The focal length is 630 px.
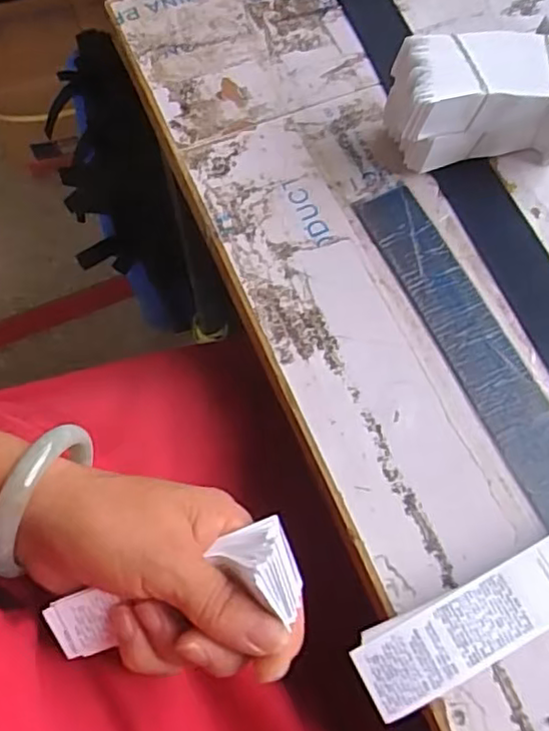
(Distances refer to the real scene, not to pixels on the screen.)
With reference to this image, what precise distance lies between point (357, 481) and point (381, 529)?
0.086ft

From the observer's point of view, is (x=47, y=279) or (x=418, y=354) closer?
(x=418, y=354)

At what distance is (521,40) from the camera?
36.0 cm

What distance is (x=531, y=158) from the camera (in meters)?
0.41

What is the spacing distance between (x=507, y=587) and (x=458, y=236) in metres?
0.20

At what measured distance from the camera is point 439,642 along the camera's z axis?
0.975 feet

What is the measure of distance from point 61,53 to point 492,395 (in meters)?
0.93

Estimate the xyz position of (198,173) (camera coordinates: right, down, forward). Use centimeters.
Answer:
(-4.9, -12.6, 40.1)

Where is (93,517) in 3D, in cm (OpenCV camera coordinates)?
(-7.3, 6.0, 25.8)

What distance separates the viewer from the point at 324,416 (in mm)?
352

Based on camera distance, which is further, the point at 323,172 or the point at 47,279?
the point at 47,279

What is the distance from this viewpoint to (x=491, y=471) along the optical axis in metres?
0.34

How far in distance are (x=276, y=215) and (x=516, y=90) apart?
0.503 feet

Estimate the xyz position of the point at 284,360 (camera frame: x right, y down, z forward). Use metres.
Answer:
(0.005, -0.003, 0.363)

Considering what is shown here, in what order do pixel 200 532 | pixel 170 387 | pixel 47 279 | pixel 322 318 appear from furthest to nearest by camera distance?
pixel 47 279 > pixel 170 387 > pixel 322 318 > pixel 200 532

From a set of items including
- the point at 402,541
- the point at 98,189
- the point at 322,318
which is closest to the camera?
the point at 402,541

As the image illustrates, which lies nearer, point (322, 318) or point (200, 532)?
point (200, 532)

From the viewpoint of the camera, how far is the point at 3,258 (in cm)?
120.9

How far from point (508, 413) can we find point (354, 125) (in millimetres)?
211

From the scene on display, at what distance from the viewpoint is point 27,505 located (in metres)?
0.27

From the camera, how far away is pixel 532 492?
1.119 feet

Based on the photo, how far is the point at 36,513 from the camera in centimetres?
26.6

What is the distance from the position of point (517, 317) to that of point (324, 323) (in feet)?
0.38
